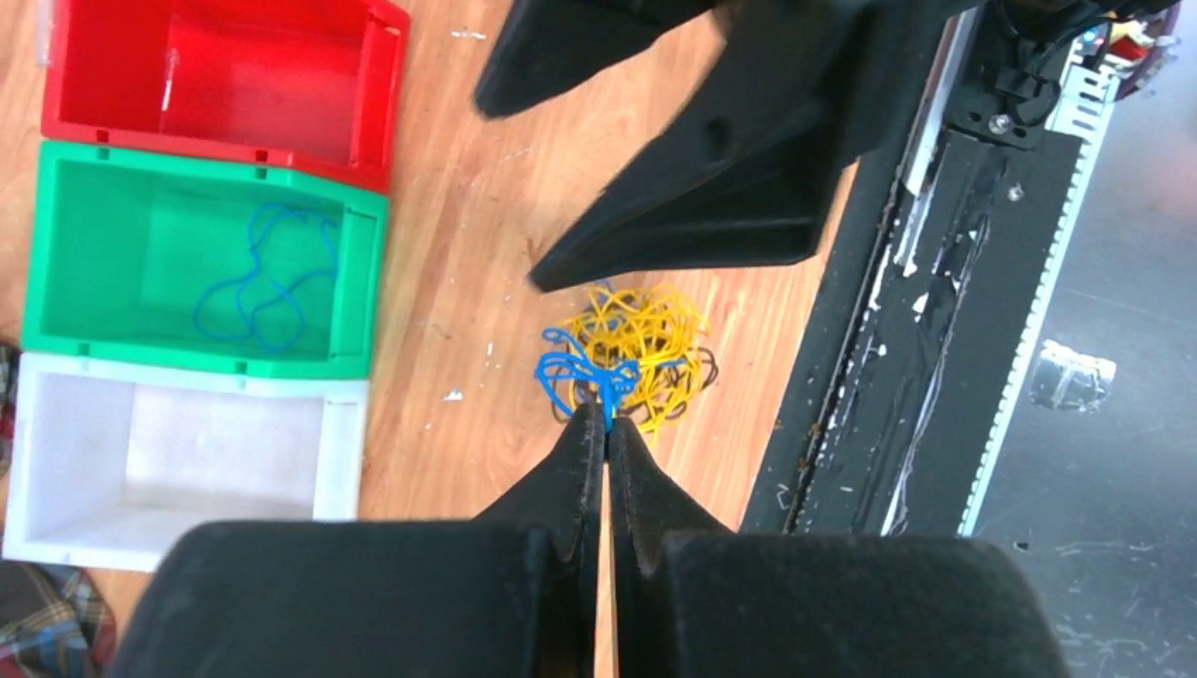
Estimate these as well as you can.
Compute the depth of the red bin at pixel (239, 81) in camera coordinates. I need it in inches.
16.4

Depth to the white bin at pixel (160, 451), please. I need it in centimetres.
42.3

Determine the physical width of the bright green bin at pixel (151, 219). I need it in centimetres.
11.9

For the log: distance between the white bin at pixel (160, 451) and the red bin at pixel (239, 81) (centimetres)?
26.4

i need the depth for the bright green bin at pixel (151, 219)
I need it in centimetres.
41.5

